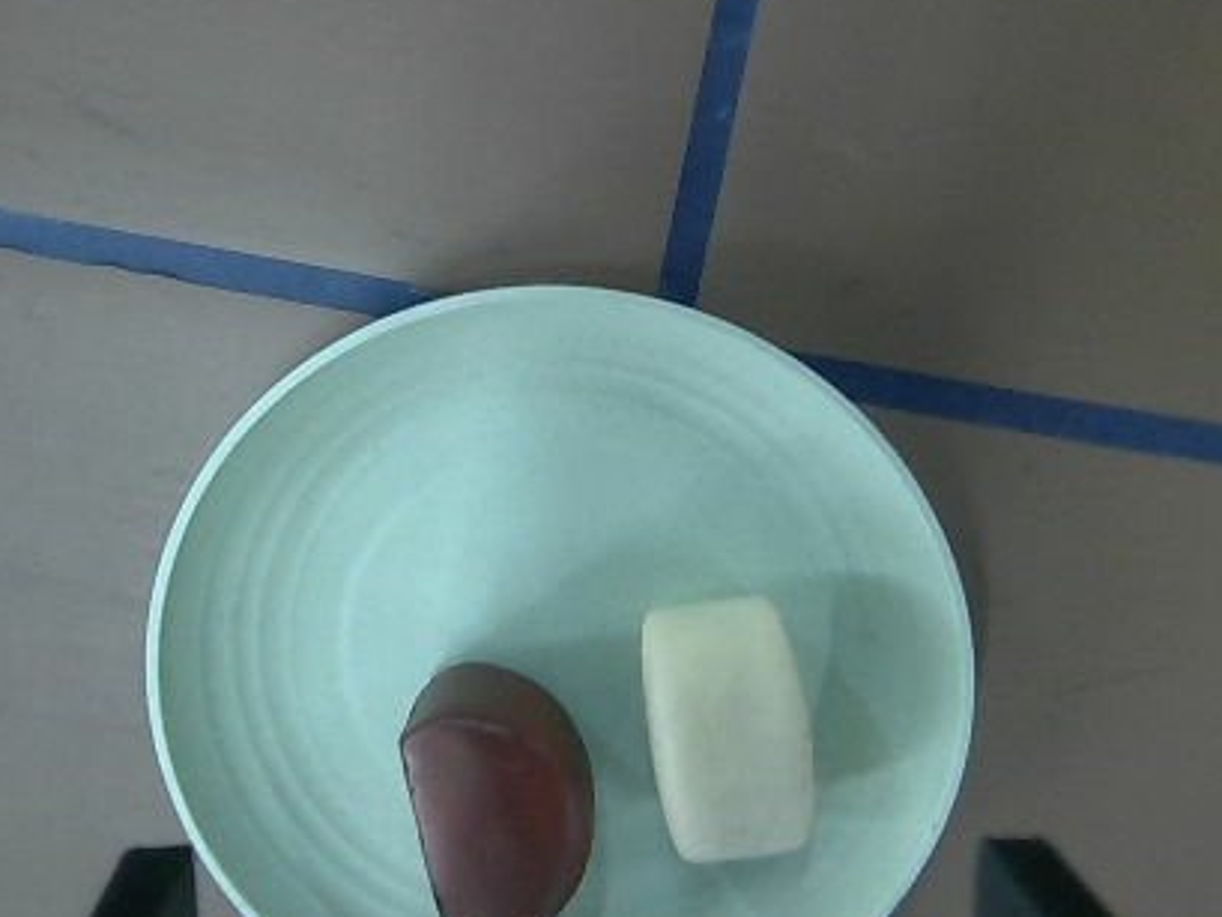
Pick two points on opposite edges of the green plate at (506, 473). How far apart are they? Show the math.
Physical span ≈ 19.8 cm
Opposite edges: (147, 672), (969, 672)
Apparent span = 969 - 147 = 822 px
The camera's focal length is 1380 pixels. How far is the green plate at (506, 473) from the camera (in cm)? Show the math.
Distance = focal length × physical span / apparent span = 1380 × 19.8 / 822 = 33.2 cm
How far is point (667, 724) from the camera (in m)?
0.320
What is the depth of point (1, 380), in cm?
35.7
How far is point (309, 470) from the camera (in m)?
0.349
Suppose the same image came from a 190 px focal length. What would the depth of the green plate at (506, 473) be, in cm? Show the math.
Distance = focal length × physical span / apparent span = 190 × 19.8 / 822 = 4.6 cm
